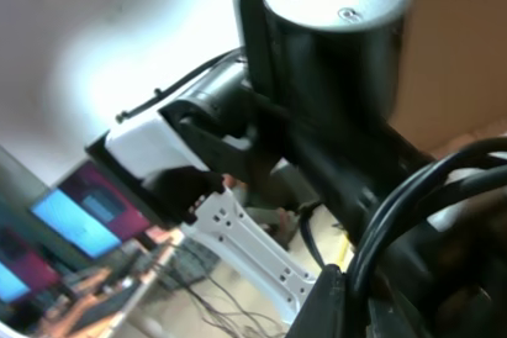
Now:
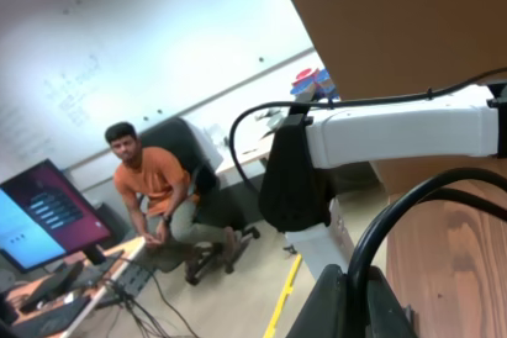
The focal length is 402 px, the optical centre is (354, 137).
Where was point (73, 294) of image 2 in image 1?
[129, 278]
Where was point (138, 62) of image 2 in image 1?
[179, 58]
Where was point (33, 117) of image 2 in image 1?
[99, 121]
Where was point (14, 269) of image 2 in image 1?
[83, 259]
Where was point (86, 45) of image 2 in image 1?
[132, 48]
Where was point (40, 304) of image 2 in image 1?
[105, 287]
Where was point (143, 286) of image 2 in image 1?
[211, 267]
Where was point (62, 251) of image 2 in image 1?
[117, 240]
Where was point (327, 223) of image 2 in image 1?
moved
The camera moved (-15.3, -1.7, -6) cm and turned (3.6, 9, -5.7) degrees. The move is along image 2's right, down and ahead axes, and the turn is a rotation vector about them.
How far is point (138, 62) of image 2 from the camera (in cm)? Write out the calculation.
Match in image 1: (179, 58)
Lens distortion: small
Without the rotation = (179, 58) rotated by (-3.6, -9, 5.7) degrees = (109, 57)
Shift in x = 109 − 138 = -29 px
Pixels from centre = 109 − 354 = -245 px
Depth = (focal length × move right − pixels from centre × move ahead) ÷ shift = (402 × (-15.3) − (-245) × (-6)) ÷ (-29) = (-6150.6 − 1470) ÷ (-29) = -7620.6 ÷ (-29) = 262.8 cm
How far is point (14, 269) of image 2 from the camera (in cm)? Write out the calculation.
Match in image 1: (83, 259)
Lens distortion: too large to triangulate
Depth ≈ 151.1 cm
